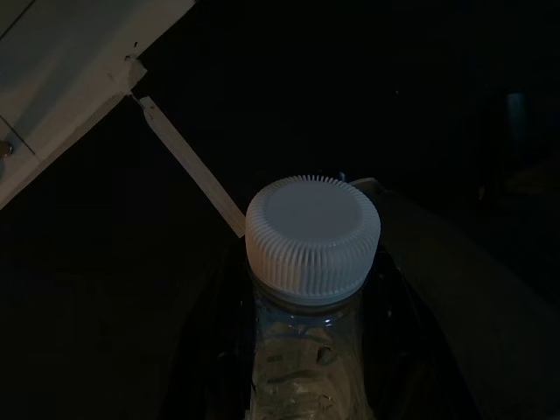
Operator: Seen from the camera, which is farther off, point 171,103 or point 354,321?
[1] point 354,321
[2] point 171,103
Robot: 2
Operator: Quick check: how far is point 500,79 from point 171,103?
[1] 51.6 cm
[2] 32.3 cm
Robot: 1
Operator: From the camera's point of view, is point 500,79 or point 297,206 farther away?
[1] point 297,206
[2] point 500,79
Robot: 2
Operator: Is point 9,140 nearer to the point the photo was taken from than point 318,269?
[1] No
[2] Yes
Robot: 1
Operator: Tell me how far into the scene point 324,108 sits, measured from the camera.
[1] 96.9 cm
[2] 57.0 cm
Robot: 2
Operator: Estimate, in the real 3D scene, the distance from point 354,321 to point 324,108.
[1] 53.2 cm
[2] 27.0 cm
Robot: 1
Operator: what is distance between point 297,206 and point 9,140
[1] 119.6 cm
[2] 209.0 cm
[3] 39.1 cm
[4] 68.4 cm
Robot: 4
